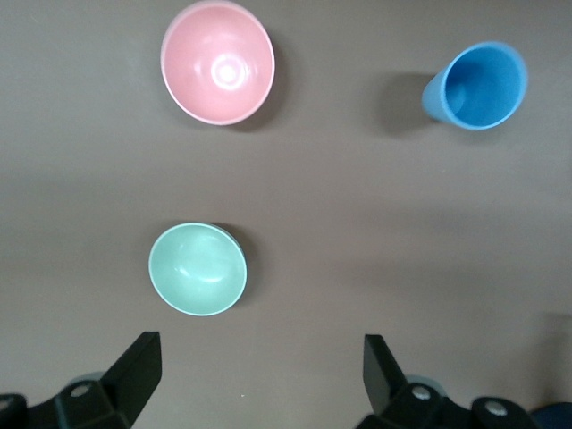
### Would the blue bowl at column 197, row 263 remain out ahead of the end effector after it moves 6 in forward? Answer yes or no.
yes

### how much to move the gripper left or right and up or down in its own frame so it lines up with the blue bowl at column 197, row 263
Move the gripper 122 mm left and 53 mm down.

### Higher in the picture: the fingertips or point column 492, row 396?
In the picture, the fingertips appear higher than point column 492, row 396.

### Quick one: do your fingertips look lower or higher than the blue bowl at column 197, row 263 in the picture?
The fingertips are lower in the picture.

